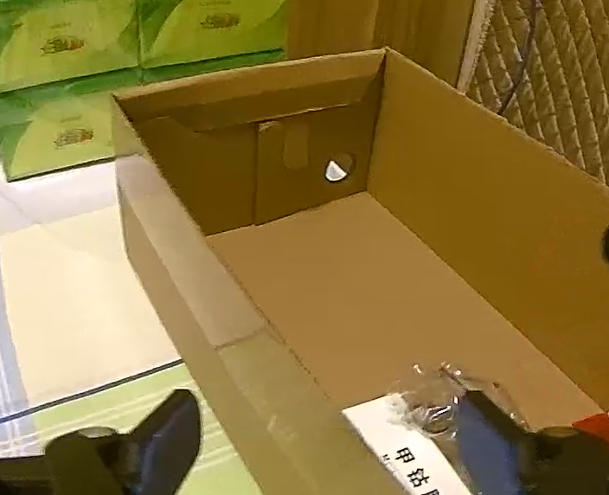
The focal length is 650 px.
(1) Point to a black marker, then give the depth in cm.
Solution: I don't see any black marker in this image.
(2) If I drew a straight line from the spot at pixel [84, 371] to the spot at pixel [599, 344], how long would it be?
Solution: I'd say 30.8 centimeters.
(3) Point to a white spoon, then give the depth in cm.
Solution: I don't see any white spoon in this image.
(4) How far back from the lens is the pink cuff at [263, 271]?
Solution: This photo doesn't show any pink cuff.
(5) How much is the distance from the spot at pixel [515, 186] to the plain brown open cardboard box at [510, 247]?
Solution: I get 4.2 centimeters.
